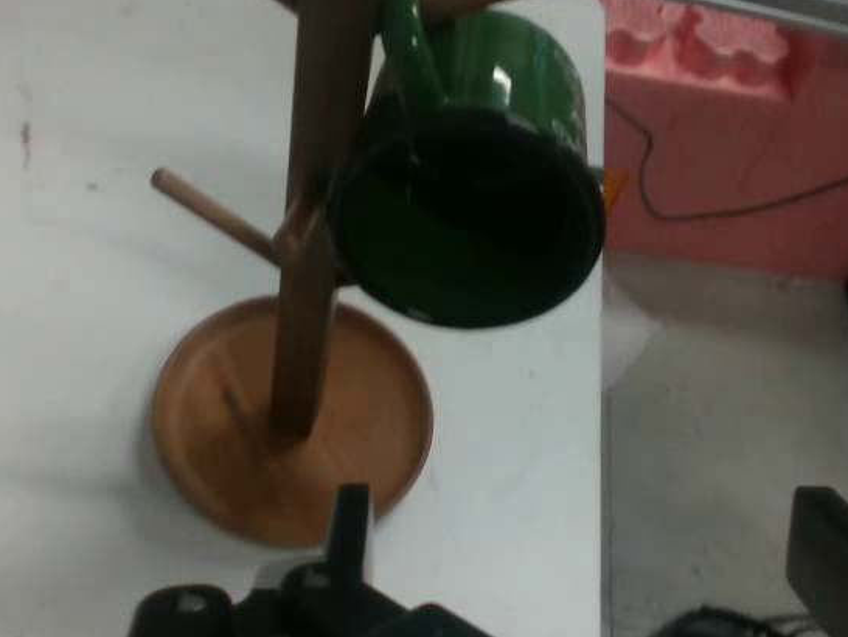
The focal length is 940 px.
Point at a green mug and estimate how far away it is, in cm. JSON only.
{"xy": [468, 205], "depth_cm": 37.8}
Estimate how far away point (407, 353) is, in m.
0.55
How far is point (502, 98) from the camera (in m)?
0.29
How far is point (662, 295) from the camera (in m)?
1.45
